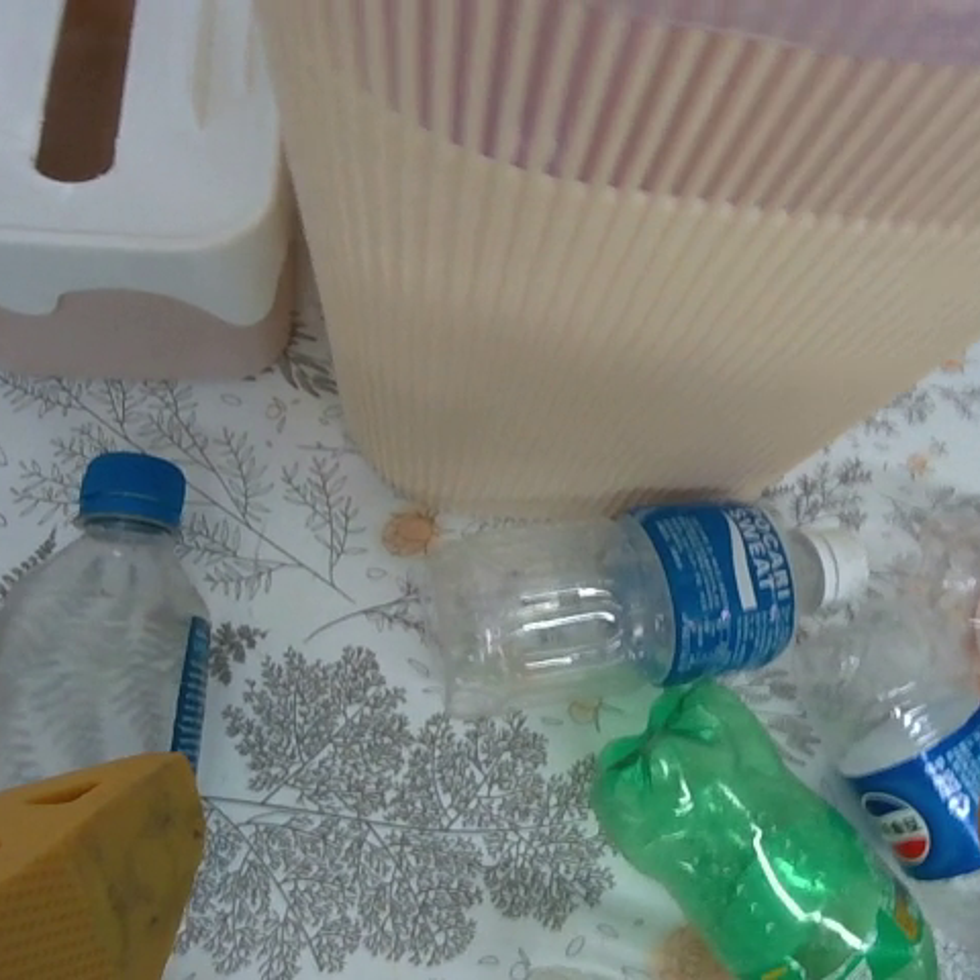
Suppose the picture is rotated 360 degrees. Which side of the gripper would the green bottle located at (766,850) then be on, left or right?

Right.

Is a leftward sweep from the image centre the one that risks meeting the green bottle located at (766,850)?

No.

